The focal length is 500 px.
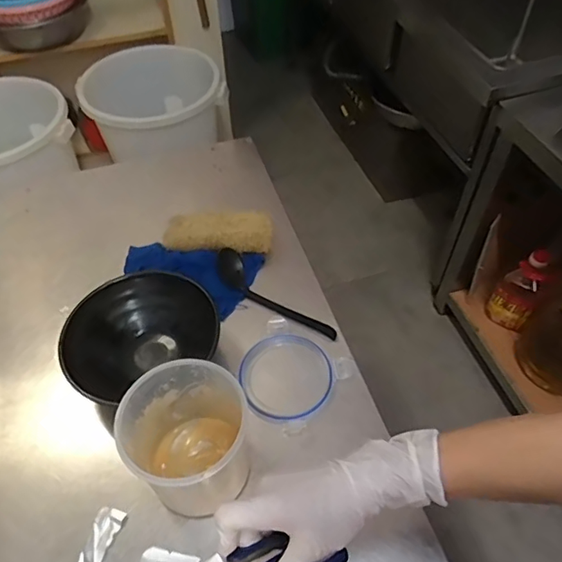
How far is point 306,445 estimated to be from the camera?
1.978 feet

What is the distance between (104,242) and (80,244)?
40 millimetres

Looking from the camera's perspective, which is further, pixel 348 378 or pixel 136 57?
pixel 136 57

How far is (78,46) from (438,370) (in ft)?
6.081

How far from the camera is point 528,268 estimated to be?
134.1 centimetres

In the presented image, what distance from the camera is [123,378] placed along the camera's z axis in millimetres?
648

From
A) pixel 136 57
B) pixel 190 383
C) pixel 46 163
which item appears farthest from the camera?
pixel 136 57

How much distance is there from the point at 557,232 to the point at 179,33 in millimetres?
1589

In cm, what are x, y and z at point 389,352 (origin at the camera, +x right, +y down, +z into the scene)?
(37.5, 24.6, 173.5)

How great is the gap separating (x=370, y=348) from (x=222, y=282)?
3.604 feet

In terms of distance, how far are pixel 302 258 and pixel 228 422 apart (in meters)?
0.296

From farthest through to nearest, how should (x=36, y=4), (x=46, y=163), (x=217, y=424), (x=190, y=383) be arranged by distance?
(x=36, y=4) > (x=46, y=163) > (x=217, y=424) > (x=190, y=383)

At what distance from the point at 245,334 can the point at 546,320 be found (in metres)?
1.076

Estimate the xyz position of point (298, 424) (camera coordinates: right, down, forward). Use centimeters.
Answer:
(2.2, 17.6, 61.6)

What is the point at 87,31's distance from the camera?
2.074 m

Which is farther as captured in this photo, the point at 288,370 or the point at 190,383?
the point at 288,370

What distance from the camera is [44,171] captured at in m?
1.622

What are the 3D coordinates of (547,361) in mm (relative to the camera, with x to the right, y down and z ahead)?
(740, 224, 1392)

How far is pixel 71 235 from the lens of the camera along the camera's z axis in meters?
0.883

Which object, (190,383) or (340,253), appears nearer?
(190,383)

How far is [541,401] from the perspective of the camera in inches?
56.17

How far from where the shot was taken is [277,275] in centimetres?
76.0

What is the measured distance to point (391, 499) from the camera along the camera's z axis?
1.248 feet
